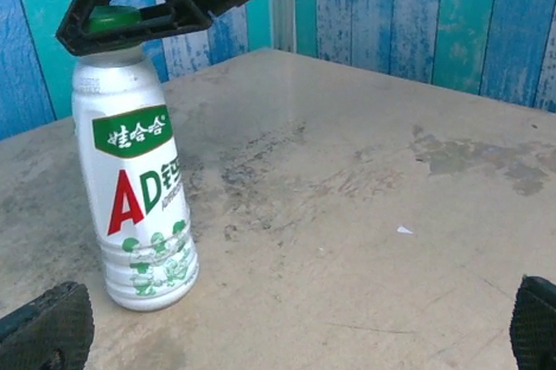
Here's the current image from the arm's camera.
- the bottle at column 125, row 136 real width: 5.6 centimeters
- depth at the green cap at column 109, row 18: 24.1 centimeters
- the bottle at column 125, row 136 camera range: 25.9 centimeters
